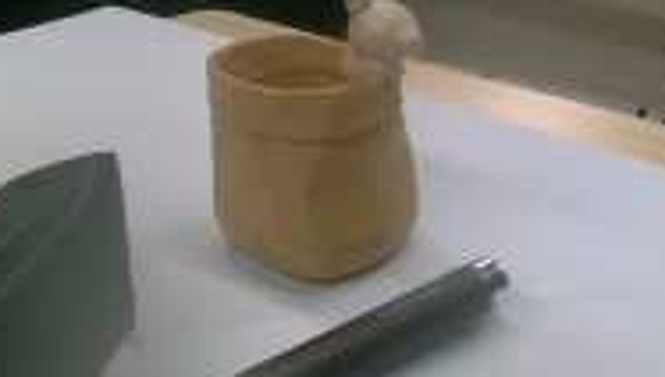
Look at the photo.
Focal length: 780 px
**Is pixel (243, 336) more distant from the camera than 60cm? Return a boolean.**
false

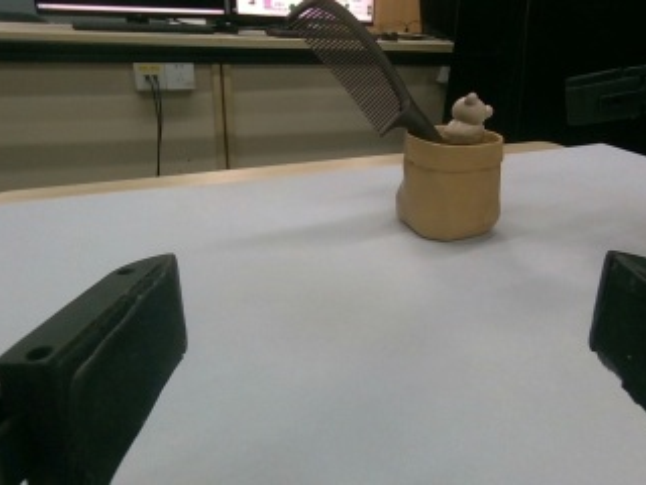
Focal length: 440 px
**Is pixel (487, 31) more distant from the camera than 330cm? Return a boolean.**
false

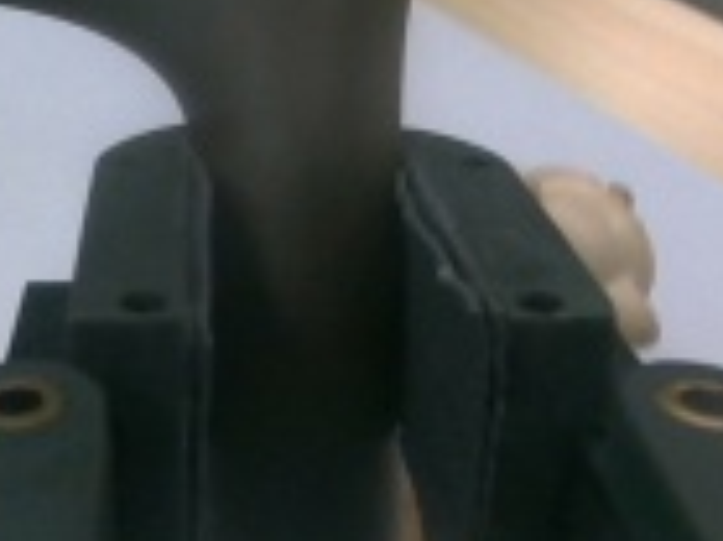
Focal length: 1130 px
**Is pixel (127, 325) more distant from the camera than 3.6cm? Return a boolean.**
true

